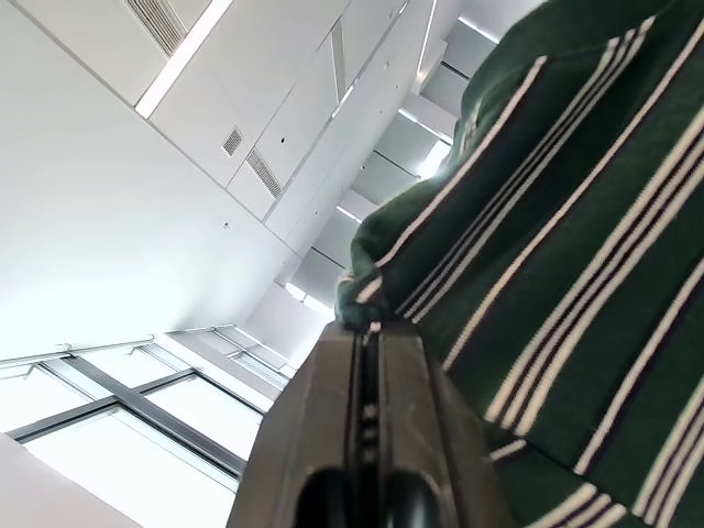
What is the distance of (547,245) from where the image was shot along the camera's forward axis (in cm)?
10.1

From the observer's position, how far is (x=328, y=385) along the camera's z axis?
0.205ft

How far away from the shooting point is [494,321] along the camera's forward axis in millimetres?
92

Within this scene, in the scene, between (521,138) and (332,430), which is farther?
(521,138)

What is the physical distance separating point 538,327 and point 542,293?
0.01m

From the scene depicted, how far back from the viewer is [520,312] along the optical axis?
0.09 meters

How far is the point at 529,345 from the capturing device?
0.303ft

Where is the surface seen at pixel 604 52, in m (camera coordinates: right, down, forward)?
(0.075, -0.072, 0.101)

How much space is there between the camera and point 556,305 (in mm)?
96

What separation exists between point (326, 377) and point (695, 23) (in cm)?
14.3

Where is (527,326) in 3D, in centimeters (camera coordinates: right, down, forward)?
(4.7, 1.1, 9.3)

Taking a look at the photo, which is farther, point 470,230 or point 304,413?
point 470,230

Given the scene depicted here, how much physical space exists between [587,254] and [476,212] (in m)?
0.03

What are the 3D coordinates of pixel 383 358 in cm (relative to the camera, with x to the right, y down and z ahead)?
(0.5, 1.5, 6.8)

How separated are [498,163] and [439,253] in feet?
0.12

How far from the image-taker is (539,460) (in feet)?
0.29

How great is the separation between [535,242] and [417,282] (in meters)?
0.04

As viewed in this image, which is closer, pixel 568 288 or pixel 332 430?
pixel 332 430

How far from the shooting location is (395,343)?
0.07 meters

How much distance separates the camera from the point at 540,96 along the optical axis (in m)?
0.11
